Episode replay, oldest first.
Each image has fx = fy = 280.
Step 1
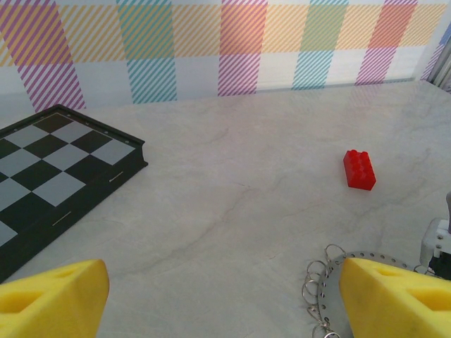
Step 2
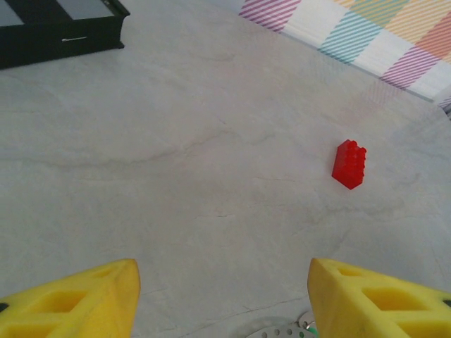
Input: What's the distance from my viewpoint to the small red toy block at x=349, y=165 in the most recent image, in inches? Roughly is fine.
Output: 13
